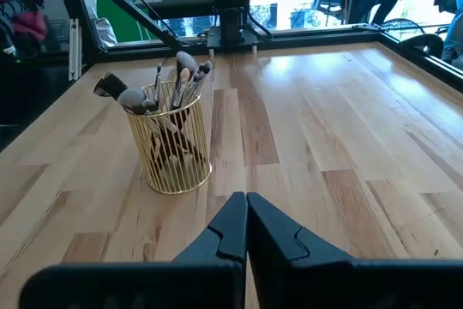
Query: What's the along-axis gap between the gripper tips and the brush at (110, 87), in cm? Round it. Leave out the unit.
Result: 17
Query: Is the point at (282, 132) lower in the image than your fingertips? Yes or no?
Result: No.
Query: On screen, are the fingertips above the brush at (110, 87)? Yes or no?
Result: No.
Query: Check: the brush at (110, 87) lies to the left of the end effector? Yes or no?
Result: Yes.
